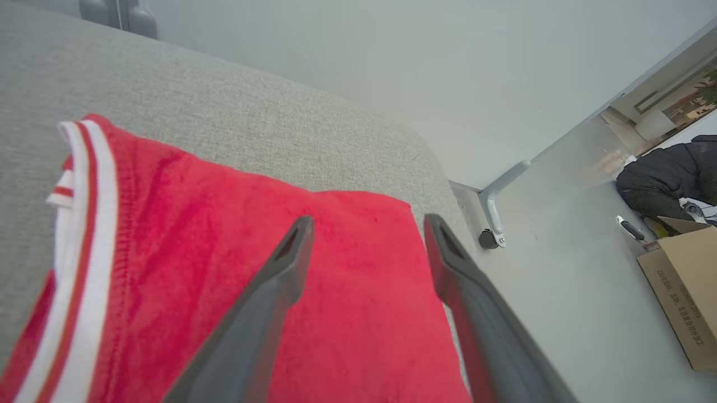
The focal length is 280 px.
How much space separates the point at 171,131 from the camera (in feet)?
0.62

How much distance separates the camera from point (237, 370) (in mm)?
57

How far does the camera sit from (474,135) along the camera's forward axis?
76.6 centimetres

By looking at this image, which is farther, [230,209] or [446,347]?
[446,347]

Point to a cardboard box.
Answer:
(683, 291)

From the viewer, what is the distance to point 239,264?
0.13m

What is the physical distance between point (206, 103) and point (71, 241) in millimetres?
149

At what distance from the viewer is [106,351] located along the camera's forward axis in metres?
0.09

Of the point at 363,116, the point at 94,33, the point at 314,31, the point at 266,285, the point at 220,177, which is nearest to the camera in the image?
the point at 266,285

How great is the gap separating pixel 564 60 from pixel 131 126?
76.1cm

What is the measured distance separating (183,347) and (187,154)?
100 mm

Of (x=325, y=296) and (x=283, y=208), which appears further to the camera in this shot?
(x=283, y=208)

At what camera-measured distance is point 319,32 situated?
51.6 centimetres

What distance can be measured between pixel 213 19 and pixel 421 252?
533 millimetres

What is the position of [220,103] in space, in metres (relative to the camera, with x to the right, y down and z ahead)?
(-0.115, -0.081, 0.228)

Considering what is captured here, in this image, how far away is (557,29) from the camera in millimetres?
532

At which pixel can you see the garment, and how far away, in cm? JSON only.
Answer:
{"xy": [224, 252], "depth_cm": 13.1}

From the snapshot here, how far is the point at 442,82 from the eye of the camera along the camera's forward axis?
647 millimetres

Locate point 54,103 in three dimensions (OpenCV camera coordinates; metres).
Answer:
(-0.190, -0.060, 0.161)
